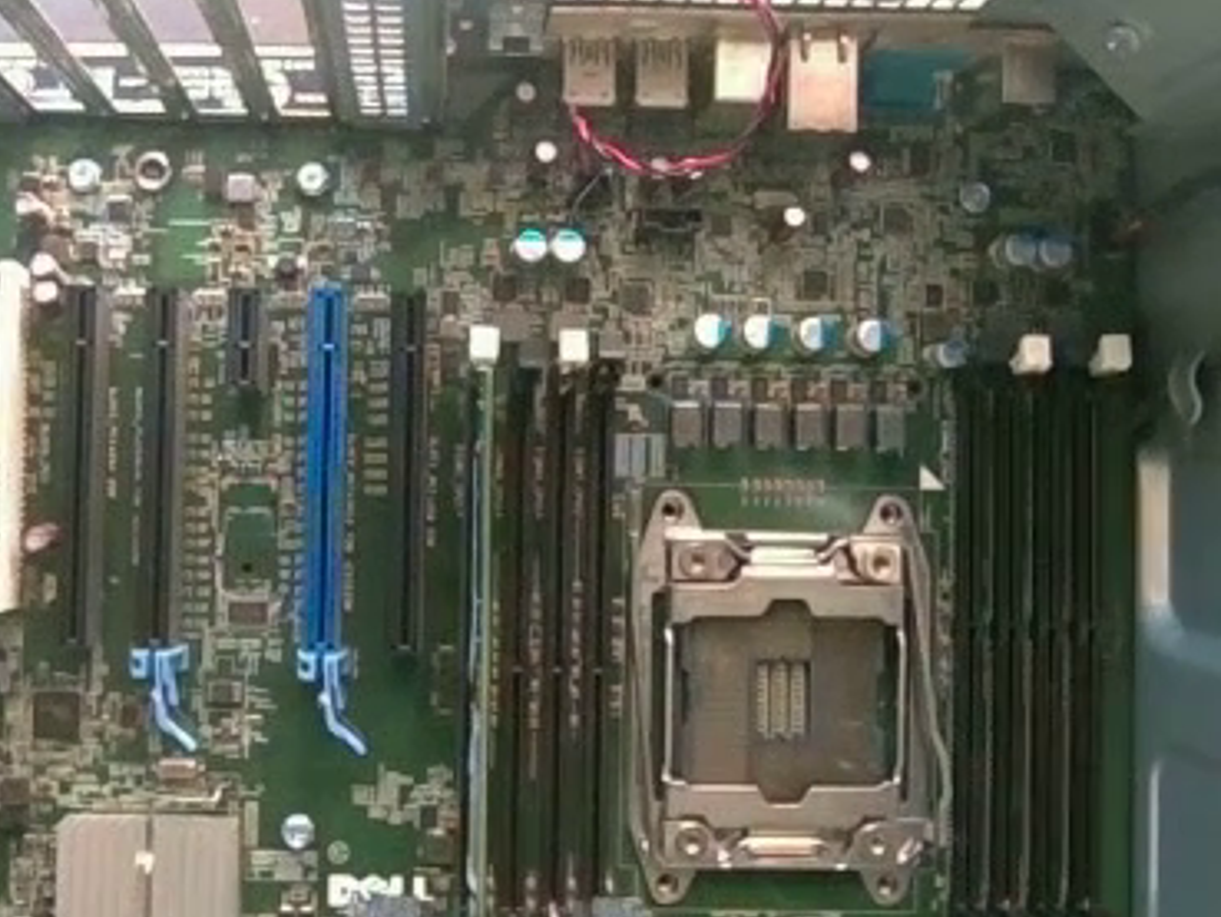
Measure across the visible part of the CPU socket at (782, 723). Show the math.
Actual span ≈ 8.4 cm
Edges: (782, 534), (782, 868)
Span in the image = 868 − 534 = 334 px
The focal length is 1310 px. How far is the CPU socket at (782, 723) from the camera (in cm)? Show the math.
Distance from the camera = focal length × actual span / span in the image = 1310 × 8.4 / 334 = 32.9 cm
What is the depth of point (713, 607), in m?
0.33
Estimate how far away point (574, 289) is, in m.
0.34
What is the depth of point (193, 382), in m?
0.34
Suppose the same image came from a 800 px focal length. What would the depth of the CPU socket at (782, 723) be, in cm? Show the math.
Distance from the camera = focal length × actual span / span in the image = 800 × 8.4 / 334 = 20.1 cm
